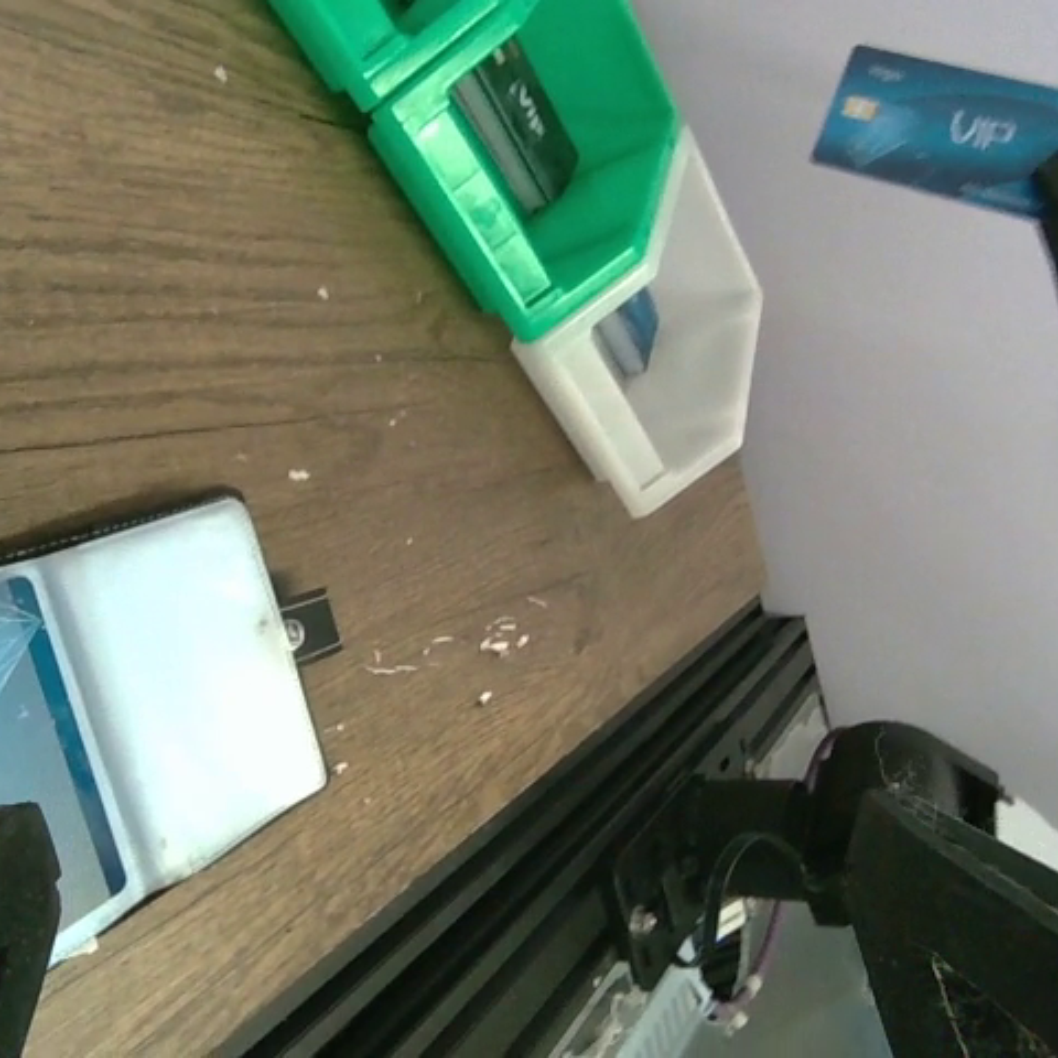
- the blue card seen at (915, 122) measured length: 7.8 centimetres
